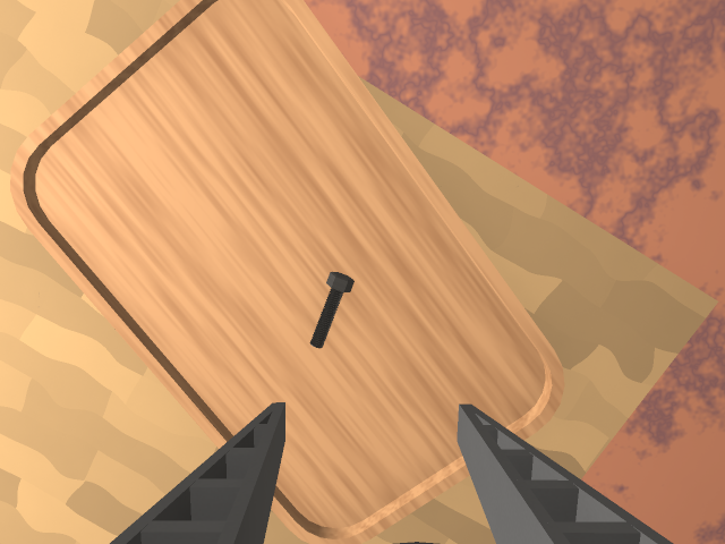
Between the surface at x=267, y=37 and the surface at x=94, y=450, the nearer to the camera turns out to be the surface at x=267, y=37.
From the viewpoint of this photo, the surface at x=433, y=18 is 24 centimetres away.
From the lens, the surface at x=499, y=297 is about 26 centimetres away.
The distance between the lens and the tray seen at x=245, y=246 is 26 centimetres.
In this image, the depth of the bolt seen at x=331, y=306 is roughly 25 centimetres.
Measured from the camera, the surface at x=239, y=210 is 25 centimetres away.
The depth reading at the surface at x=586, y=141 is 25 centimetres.
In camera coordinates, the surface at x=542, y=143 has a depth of 25 centimetres.
